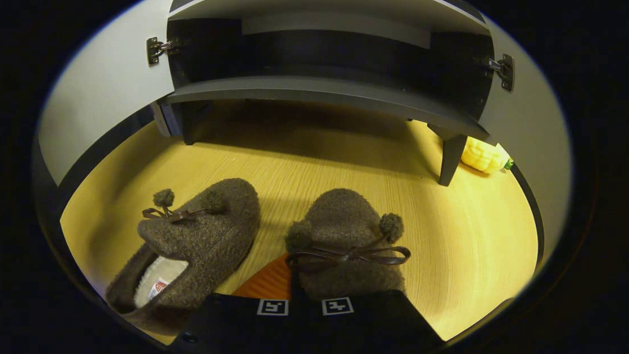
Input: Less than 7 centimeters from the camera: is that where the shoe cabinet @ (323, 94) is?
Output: no
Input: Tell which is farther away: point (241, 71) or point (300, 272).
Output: point (241, 71)
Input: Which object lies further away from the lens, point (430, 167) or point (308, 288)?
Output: point (430, 167)
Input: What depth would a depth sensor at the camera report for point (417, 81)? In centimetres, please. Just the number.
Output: 31.8
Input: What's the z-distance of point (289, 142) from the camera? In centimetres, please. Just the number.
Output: 31.1
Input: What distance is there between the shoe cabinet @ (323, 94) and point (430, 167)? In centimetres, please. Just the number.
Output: 24.6
